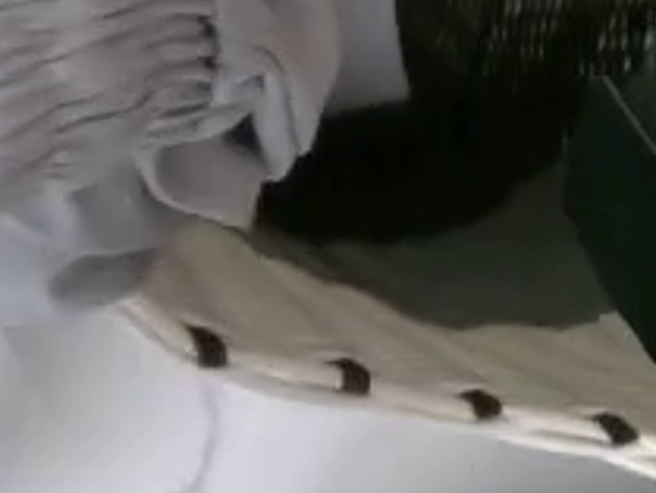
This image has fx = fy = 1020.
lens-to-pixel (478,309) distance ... 430 mm
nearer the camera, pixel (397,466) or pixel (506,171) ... Pixel (506,171)
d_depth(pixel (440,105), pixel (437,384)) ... 424 mm
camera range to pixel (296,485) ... 749 mm
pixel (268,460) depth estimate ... 734 mm
